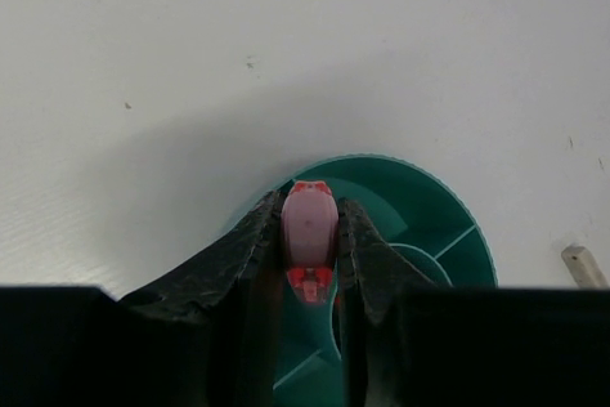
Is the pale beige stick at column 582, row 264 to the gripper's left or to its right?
Right for the pale beige stick at column 582, row 264.

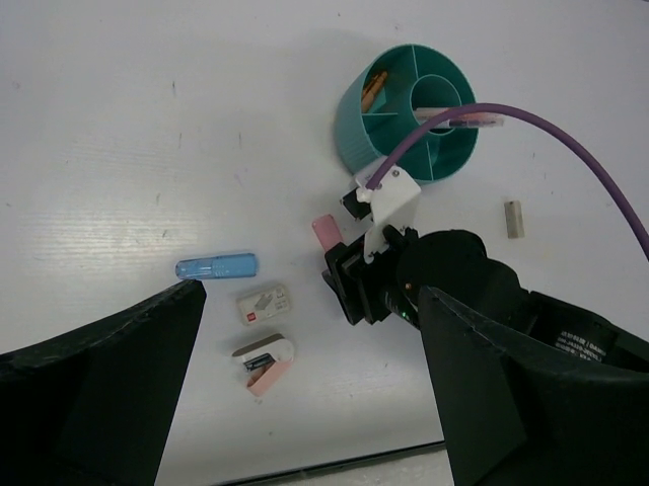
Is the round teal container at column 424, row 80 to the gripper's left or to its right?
Right for the round teal container at column 424, row 80.

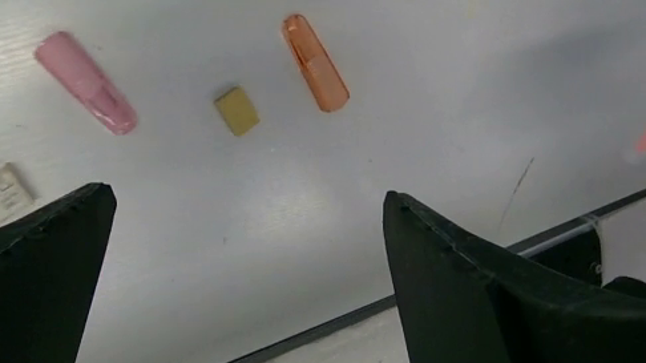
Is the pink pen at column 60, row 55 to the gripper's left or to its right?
Left for the pink pen at column 60, row 55.

